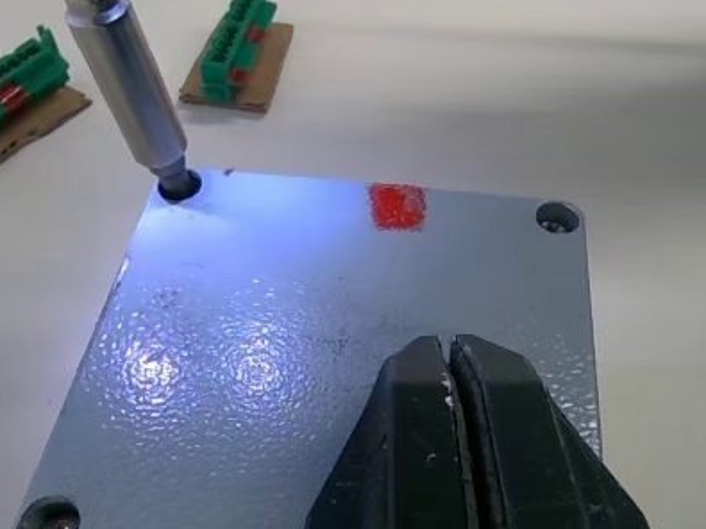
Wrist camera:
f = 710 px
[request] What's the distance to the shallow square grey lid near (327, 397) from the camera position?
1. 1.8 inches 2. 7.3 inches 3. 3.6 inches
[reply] 3
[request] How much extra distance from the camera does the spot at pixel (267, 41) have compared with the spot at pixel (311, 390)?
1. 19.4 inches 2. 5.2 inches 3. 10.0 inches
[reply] 2
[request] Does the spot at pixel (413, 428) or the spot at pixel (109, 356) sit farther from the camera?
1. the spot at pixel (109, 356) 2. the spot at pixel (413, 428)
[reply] 1
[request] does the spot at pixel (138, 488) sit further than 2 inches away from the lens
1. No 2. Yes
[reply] 2
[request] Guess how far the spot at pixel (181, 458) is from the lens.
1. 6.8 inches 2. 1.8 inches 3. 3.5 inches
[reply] 3
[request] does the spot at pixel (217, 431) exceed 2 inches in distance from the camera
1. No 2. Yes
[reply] 2
